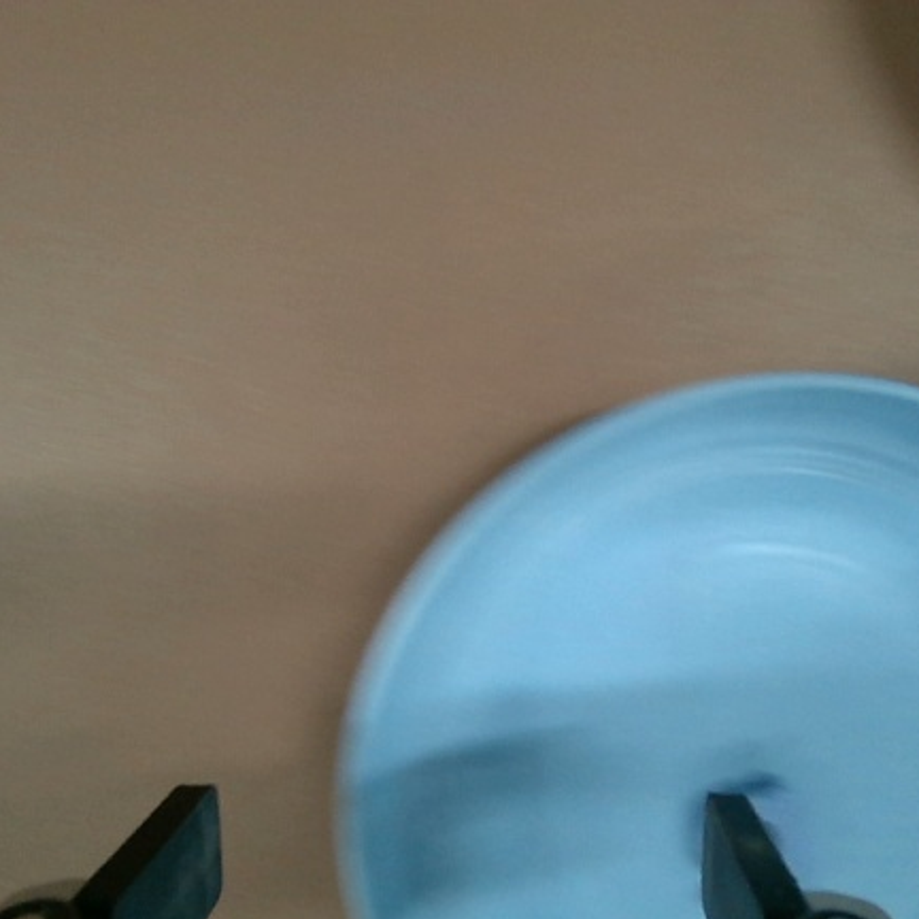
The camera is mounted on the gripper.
1. From this vantage point, how far off is the blue plate near (841, 600)? I need it in centimeters.
20.0 centimetres
2. side-to-side offset of the blue plate near (841, 600) from fingertips
I need it in centimeters.
right 9.0 centimetres
